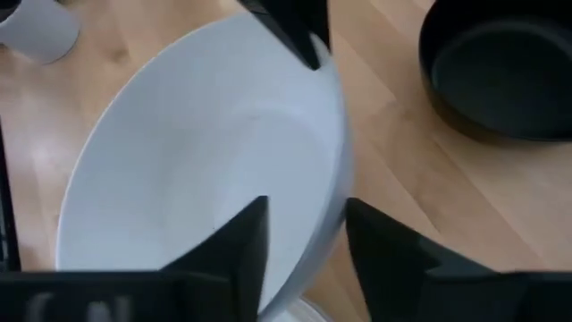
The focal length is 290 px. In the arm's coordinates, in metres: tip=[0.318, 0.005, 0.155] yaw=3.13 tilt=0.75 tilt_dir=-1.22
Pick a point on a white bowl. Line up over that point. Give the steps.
White bowl: at (221, 130)
Spot straight below the gripper: (355, 240)
Error right in the image: about -0.074 m
Error up in the image: about 0.066 m
Image right, in the arm's axes = (cos(yaw), sin(yaw)) = (cos(3.13), sin(3.13)) = (-1.000, 0.012)
Image up, in the arm's axes = (-sin(yaw), cos(yaw)) = (-0.012, -1.000)
Move = error right * image right + error up * image up = -0.074 * (-1.000, 0.012) + 0.066 * (-0.012, -1.000) = (0.073, -0.067) m
New position = tip + move = (0.318, 0.005) + (0.073, -0.067) = (0.391, -0.062) m
Length of the move = sqrt(0.073^2 + (-0.067)^2) = 0.099 m
Already lined up (within 0.02 m)? 0.099 >= 0.02, so no
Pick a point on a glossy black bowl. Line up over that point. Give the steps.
Glossy black bowl: at (495, 44)
Spot straight below the gripper: (355, 240)
Error right in the image: about 0.143 m
Error up in the image: about 0.177 m
Image right, in the arm's axes = (cos(yaw), sin(yaw)) = (cos(3.13), sin(3.13)) = (-1.000, 0.012)
Image up, in the arm's axes = (-sin(yaw), cos(yaw)) = (-0.012, -1.000)
Move = error right * image right + error up * image up = 0.143 * (-1.000, 0.012) + 0.177 * (-0.012, -1.000) = (-0.145, -0.175) m
New position = tip + move = (0.318, 0.005) + (-0.145, -0.175) = (0.173, -0.170) m
Length of the move = sqrt((-0.145)^2 + (-0.175)^2) = 0.227 m
Already lined up (within 0.02 m)? 0.227 >= 0.02, so no
